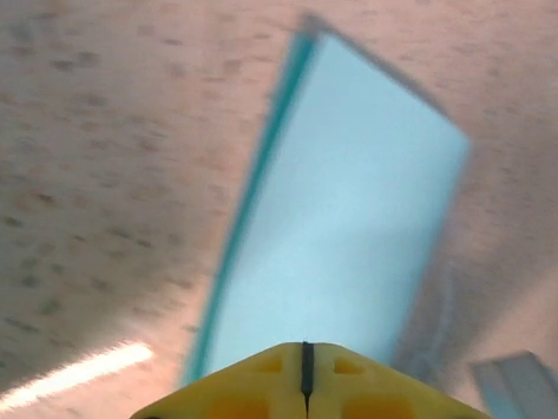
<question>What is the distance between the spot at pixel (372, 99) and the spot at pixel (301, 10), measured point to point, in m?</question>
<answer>I get 0.039 metres.</answer>
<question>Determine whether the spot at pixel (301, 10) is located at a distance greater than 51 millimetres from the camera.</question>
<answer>Yes</answer>
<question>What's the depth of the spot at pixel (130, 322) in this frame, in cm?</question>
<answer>10.0 centimetres, roughly.</answer>
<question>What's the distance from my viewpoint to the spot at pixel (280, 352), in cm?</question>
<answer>The depth is 8.5 centimetres.</answer>
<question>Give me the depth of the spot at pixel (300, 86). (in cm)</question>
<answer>Around 11.6 centimetres.</answer>
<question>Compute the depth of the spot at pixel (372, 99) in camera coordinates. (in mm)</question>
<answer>The camera is 137 millimetres from the spot at pixel (372, 99).</answer>
